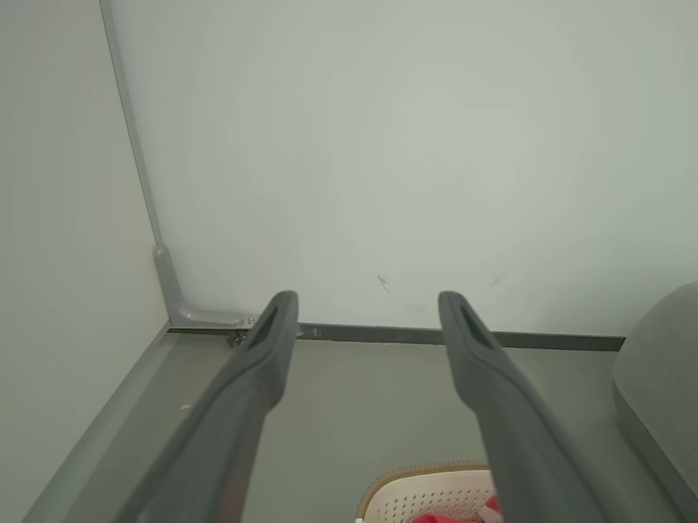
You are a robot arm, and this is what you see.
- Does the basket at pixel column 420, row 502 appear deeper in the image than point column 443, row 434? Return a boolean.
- False
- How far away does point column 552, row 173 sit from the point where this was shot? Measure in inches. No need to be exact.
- Around 27 in.
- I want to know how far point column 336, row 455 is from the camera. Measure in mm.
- It's 627 mm away.
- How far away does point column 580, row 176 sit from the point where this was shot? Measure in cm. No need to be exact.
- 69 cm.
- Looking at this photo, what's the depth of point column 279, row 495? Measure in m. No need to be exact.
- Its depth is about 0.56 m.
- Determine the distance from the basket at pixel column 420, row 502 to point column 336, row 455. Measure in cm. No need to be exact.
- Just about 21 cm.
